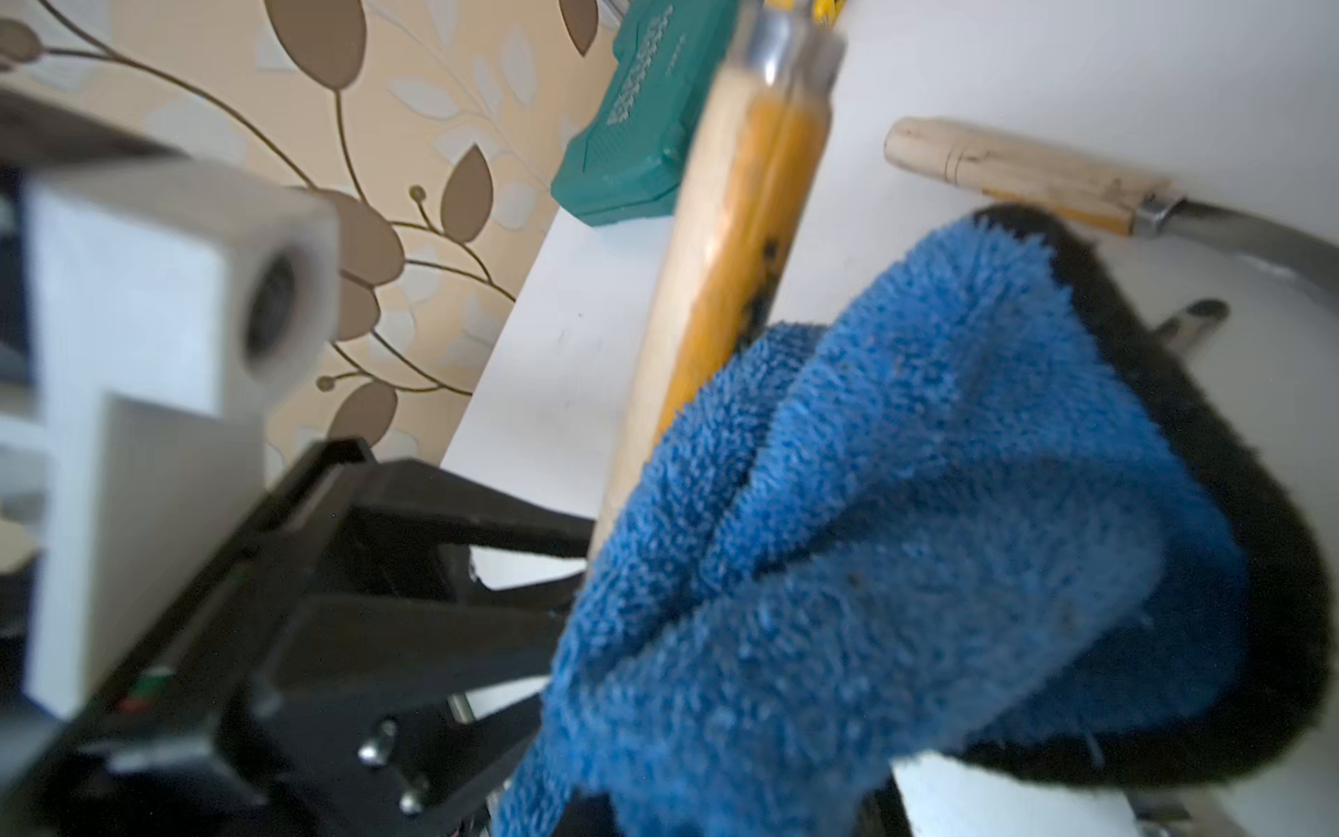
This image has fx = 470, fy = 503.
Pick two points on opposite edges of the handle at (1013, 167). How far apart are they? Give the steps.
Actual size ≈ 12.7 cm
Edges: (890, 131), (1138, 205)
Size in pixels = sqrt((1138 - 890)^2 + (205 - 131)^2) = 259 px
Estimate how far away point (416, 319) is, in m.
0.59
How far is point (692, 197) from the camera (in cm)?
7.3
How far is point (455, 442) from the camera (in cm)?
56.1
